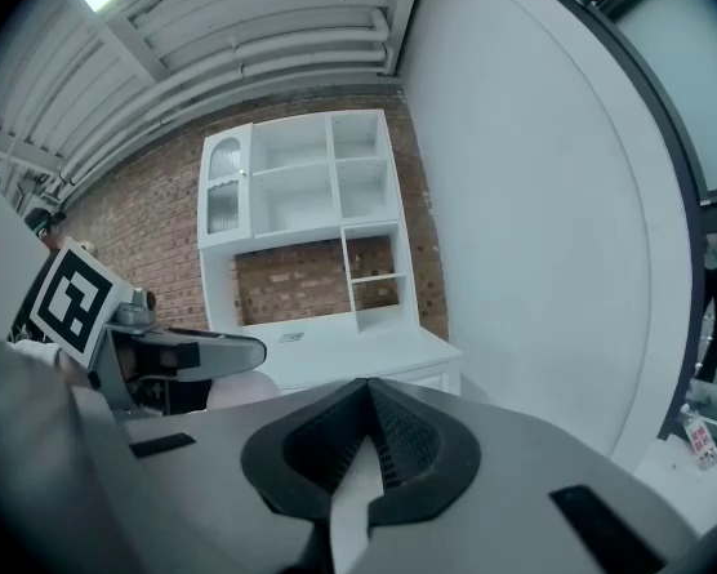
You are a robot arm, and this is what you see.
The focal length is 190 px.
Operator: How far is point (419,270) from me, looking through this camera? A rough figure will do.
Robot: 1169 mm.
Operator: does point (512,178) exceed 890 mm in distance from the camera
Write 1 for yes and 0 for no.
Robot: 0
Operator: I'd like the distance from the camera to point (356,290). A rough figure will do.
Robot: 1160 mm.
